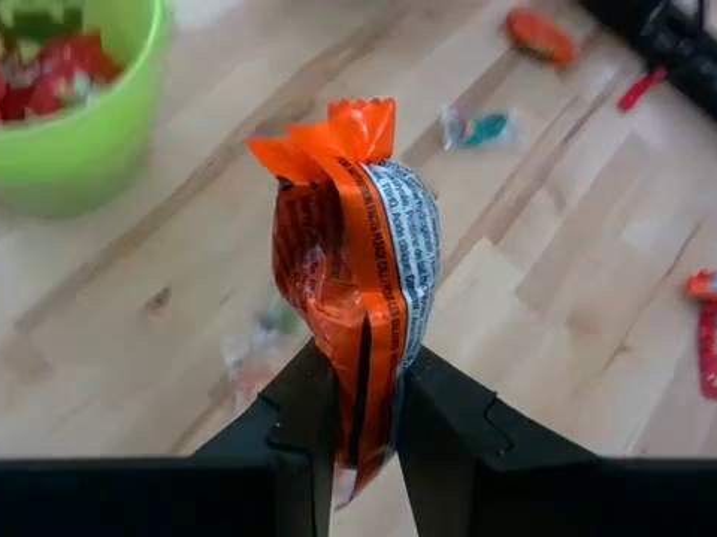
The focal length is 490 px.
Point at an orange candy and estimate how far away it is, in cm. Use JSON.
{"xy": [351, 245], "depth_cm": 8.4}
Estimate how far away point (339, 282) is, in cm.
8.6
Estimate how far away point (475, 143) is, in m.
0.387
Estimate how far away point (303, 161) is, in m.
0.088
